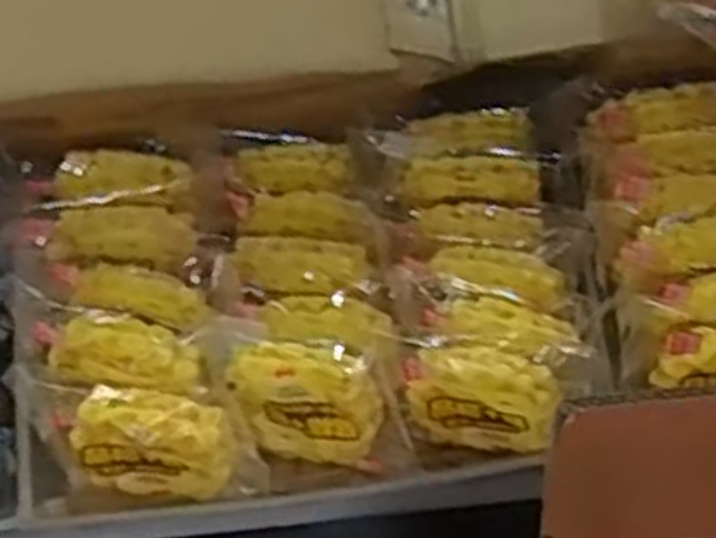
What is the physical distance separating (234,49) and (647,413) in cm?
26.1

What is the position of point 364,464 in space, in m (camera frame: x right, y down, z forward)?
(0.004, 0.104, 0.579)

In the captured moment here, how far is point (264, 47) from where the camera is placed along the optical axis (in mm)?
532

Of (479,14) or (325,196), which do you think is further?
(325,196)

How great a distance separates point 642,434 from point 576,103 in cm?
18.7

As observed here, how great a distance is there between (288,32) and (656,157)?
0.21 meters

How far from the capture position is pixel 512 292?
552mm

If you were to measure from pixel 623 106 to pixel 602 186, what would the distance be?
0.147 feet

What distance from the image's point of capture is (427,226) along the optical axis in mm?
581

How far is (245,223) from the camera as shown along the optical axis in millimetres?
590

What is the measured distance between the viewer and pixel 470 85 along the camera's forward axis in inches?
22.44

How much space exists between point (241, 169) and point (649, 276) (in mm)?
226

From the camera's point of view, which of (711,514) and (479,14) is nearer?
(479,14)

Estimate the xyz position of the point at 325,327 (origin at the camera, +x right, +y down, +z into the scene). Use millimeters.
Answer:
(-17, 30, 560)

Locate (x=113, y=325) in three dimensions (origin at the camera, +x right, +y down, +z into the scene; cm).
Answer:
(-12.3, 2.8, 55.6)

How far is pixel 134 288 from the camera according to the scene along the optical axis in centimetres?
56.9

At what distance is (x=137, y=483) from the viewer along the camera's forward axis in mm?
568

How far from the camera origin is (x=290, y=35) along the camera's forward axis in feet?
1.73

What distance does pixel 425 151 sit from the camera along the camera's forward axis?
58.5 centimetres

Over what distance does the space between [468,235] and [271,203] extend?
109mm

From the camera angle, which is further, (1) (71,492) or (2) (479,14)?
(1) (71,492)
